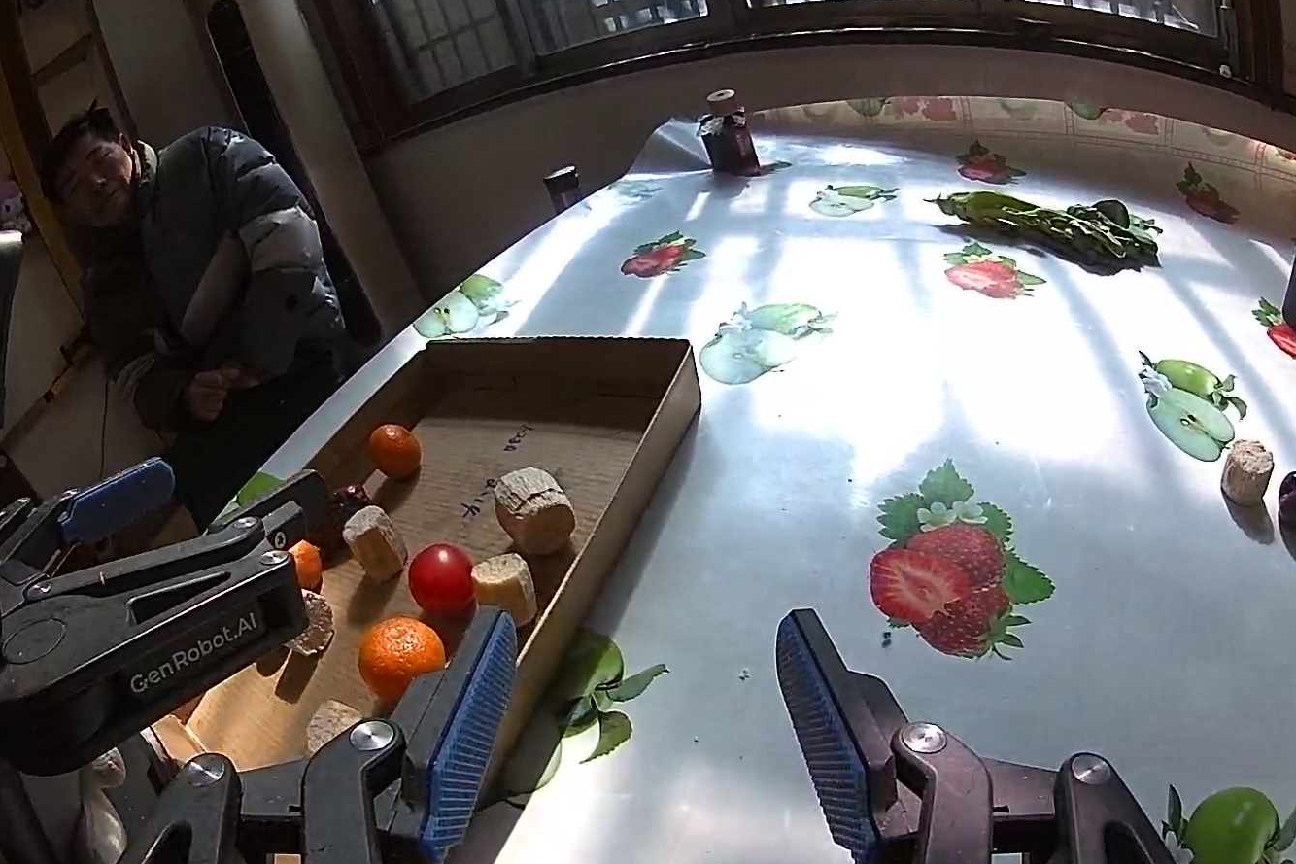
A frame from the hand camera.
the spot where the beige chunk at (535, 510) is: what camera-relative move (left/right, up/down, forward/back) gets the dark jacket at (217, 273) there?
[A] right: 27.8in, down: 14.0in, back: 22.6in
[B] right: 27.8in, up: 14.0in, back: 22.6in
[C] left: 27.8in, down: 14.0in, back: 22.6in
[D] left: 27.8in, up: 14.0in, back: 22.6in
A
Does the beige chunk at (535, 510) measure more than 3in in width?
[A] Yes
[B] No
B
